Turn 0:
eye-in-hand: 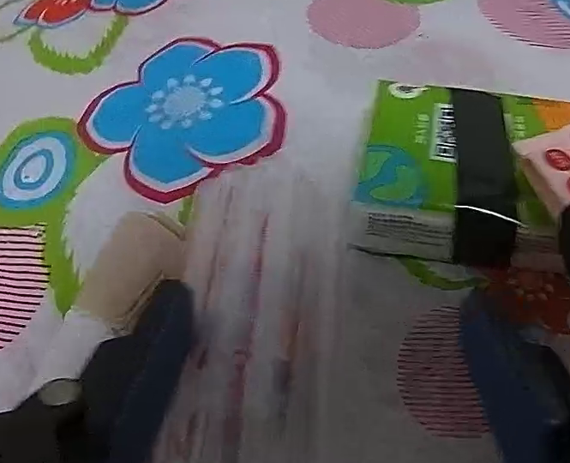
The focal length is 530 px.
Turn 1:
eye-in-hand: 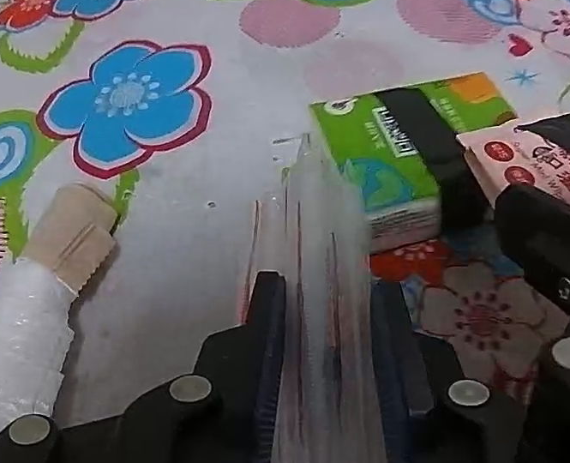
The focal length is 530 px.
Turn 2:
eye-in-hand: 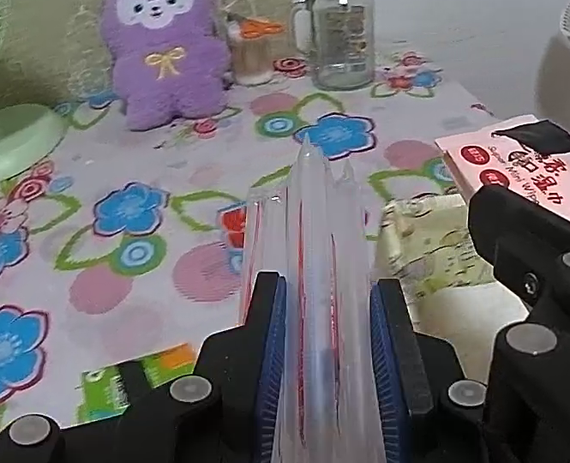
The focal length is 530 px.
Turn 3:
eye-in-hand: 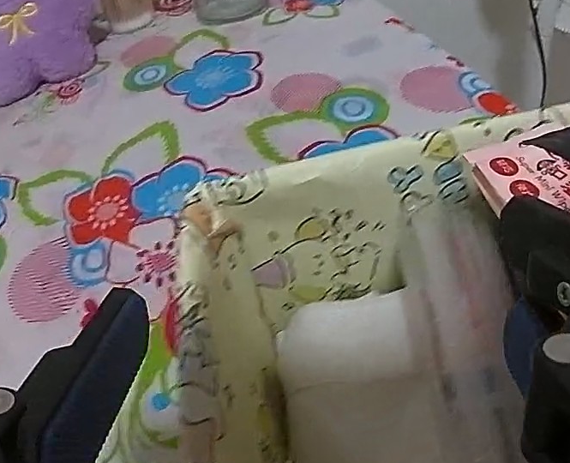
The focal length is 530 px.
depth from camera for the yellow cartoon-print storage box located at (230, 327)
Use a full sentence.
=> Measured from the camera, the yellow cartoon-print storage box located at (230, 327) is 16 centimetres away.
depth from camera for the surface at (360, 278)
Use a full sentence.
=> The range from the camera to the surface at (360, 278) is 21 centimetres.
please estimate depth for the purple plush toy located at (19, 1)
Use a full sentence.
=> The purple plush toy located at (19, 1) appears at a camera distance of 42 centimetres.
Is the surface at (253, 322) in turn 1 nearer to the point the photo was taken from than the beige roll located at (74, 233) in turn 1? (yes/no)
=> yes
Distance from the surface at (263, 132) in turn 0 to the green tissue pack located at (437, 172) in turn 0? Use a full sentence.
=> The surface at (263, 132) in turn 0 lies at a distance from the green tissue pack located at (437, 172) in turn 0 of about 7 centimetres.
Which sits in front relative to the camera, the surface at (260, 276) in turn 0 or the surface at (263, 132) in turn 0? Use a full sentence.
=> From the camera's viewpoint, the closer of the surface at (260, 276) in turn 0 and the surface at (263, 132) in turn 0 is the surface at (260, 276) in turn 0.
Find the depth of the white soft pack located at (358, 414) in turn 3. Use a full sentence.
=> The estimated depth of the white soft pack located at (358, 414) in turn 3 from the camera is 17 centimetres.
